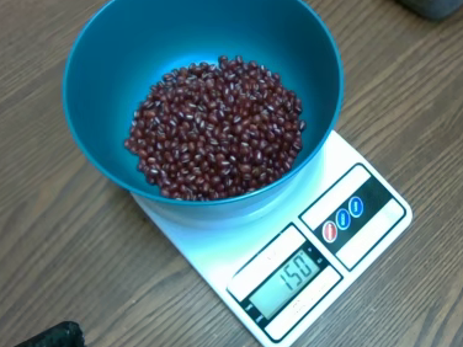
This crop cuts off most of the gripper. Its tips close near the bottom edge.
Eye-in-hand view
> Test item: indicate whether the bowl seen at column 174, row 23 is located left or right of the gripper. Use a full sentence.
Measured against the claw, the bowl seen at column 174, row 23 lies left.
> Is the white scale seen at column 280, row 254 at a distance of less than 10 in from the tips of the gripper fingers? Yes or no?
yes
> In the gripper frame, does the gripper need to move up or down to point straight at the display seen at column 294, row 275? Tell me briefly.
You'd move down.
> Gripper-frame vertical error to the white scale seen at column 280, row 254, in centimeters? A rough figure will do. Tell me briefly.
You'd move 9 cm down.
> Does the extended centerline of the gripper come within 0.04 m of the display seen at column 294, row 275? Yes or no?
no
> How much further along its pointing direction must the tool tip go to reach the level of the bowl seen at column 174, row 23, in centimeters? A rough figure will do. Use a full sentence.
Looking down the gripper's axis, the fingertips are behind the bowl seen at column 174, row 23 by 25 cm.
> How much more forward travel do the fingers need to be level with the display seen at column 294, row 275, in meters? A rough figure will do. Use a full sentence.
To be level with the display seen at column 294, row 275, the gripper must still advance 0.17 m.
